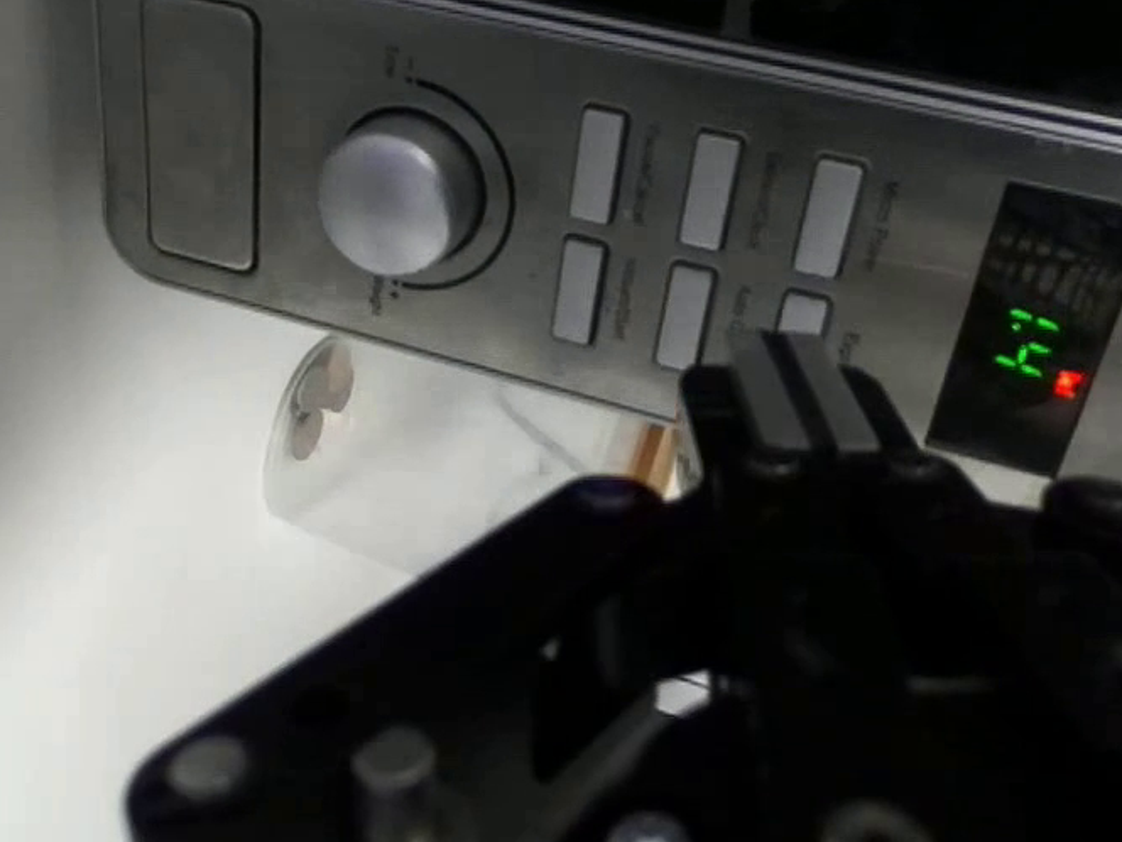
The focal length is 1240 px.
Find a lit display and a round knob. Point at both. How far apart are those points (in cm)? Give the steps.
Lit display: pixel (1013, 337), depth: about 21.7 cm
Round knob: pixel (397, 195), depth: about 23.8 cm
Difference in the image plane: about 11.4 cm
Depth difference = 23.8 - 21.7 = 2.1 cm
Straight-line distance = sqrt(difference in the image plane^2 + depth difference^2) = sqrt(11.4^2 + 2.1^2) = 11.6 cm
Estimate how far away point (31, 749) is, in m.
0.329
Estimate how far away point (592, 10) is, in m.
0.222
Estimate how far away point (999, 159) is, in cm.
20.6
